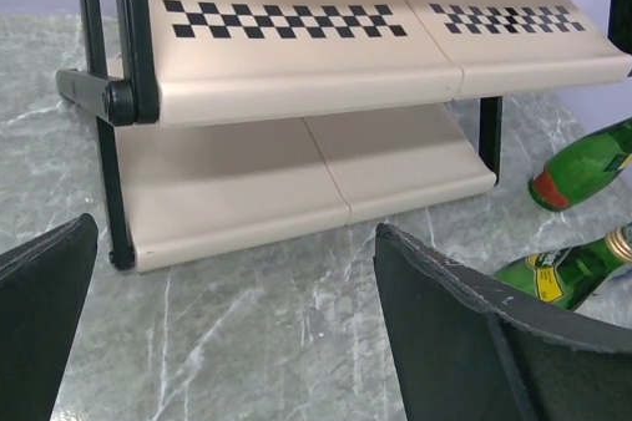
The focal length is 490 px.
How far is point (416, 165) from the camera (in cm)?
59.5
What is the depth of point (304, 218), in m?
0.50
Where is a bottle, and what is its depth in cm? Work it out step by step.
Position in the image: (593, 160)
Opposite edges: (583, 137), (612, 180)
Size in pixels = √((612 − 583)² + (180 − 137)²) = 52 px
Real size ≈ 6.2 cm
Depth = focal length × real size / size in pixels = 490 × 6.2 / 52 = 58.4 cm
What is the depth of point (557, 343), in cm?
6.4
